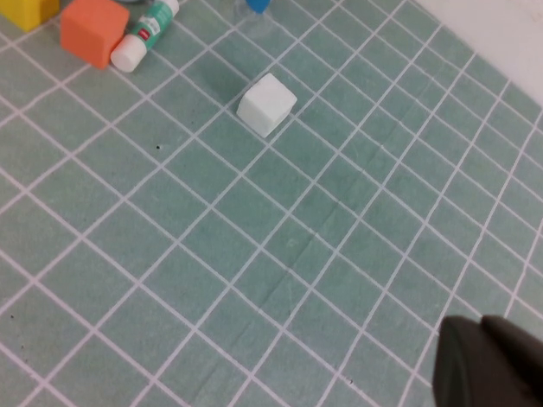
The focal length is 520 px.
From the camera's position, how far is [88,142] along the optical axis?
1.276 ft

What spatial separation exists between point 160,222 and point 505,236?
32.5 cm

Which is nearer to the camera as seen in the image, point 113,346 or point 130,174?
point 113,346

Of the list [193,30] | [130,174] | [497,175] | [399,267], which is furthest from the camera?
[497,175]

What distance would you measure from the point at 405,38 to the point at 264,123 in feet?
0.777

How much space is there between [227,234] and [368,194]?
140 millimetres

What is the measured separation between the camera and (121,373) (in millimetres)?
326

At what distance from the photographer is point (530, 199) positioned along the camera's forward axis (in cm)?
53.7

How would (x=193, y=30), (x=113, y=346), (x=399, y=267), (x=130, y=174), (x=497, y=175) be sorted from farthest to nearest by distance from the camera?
(x=497, y=175) > (x=193, y=30) > (x=399, y=267) > (x=130, y=174) > (x=113, y=346)

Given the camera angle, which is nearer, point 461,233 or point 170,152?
point 170,152

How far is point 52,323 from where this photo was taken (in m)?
0.325

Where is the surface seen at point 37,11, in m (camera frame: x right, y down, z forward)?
(-0.182, -0.150, 0.410)

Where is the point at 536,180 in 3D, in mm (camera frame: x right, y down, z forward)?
(275, -24, 553)

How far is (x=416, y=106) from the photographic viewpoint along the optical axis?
0.537 meters

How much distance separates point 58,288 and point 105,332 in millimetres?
42

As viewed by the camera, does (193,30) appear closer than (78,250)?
No

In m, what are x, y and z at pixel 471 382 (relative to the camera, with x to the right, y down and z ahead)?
(0.032, 0.029, 0.085)

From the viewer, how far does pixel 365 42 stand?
1.810ft

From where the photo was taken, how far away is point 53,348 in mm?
319

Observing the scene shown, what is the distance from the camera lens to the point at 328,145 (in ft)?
1.544

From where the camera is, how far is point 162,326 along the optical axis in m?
0.347

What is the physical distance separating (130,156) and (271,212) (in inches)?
4.58

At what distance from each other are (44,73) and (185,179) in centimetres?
13.4
